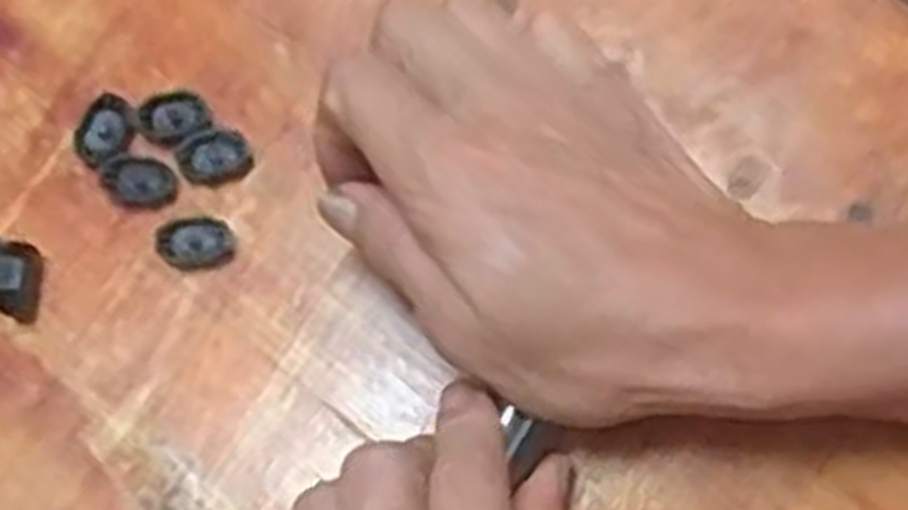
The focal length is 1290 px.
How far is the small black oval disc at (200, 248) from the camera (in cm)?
39.0
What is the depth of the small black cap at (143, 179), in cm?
39.1
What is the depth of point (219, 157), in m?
0.391
